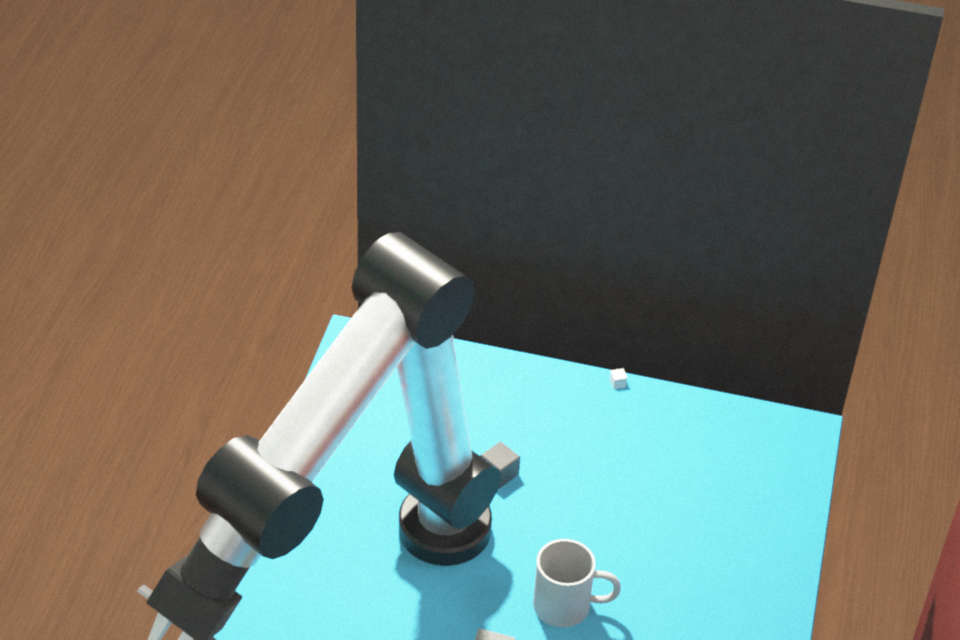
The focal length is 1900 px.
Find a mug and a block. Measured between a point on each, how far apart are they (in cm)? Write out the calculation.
Mug: at (567, 583), depth ≈ 238.1 cm
Block: at (618, 378), depth ≈ 273.6 cm
Gap in the image plane ≈ 26.2 cm
Depth gap = 273.6 - 238.1 = 35.5 cm
Distance = √(gap in the image plane² + depth gap²) = √(26.2² + 35.5²) = 44.1 cm
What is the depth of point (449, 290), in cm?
212.0
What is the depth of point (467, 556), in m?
2.497
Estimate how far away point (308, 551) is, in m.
2.512
